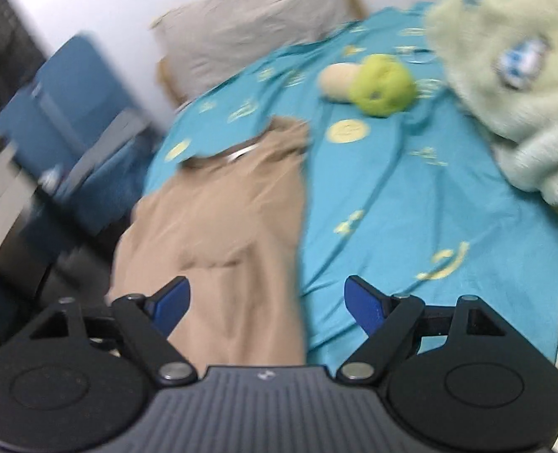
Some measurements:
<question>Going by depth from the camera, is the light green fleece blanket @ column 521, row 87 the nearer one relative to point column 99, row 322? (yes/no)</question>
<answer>No</answer>
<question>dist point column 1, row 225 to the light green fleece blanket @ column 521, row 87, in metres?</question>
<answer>0.98 metres</answer>
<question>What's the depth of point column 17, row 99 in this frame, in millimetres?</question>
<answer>1011 millimetres</answer>
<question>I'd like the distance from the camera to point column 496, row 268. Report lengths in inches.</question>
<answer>10 inches</answer>
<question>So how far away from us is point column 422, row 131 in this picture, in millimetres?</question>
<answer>433 millimetres</answer>
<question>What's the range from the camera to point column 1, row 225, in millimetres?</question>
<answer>534 millimetres</answer>
